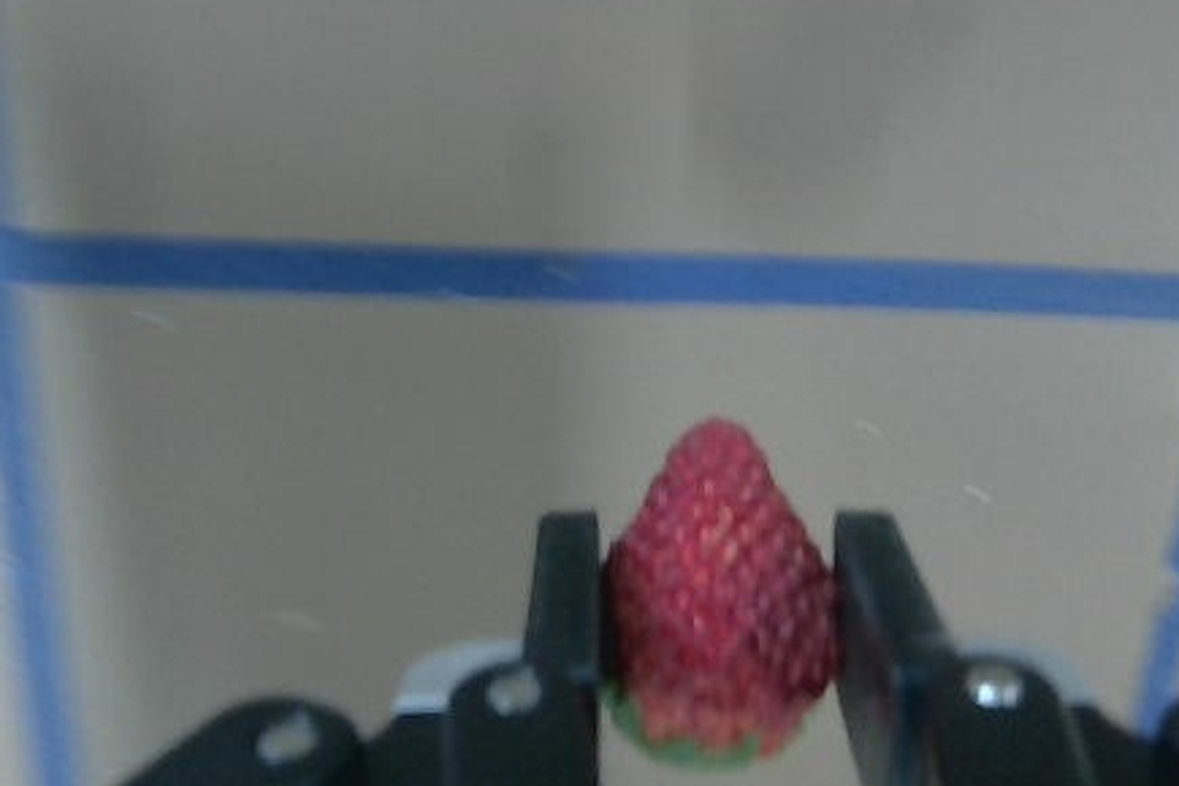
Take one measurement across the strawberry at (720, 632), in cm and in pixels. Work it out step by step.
True size ~ 4.0 cm
Opposite edges: (716, 418), (724, 762)
Size in the image = sqrt((724 - 716)**2 + (762 - 418)**2) = 344 px
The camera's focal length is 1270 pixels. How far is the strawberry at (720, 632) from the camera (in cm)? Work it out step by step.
Distance = focal length * true size / size in the image = 1270 * 4.0 / 344 = 14.8 cm
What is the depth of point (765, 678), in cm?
14.1
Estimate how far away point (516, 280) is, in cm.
23.1
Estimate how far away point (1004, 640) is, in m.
0.27
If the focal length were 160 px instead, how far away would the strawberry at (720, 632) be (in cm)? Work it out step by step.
Distance = focal length * true size / size in the image = 160 * 4.0 / 344 = 1.9 cm
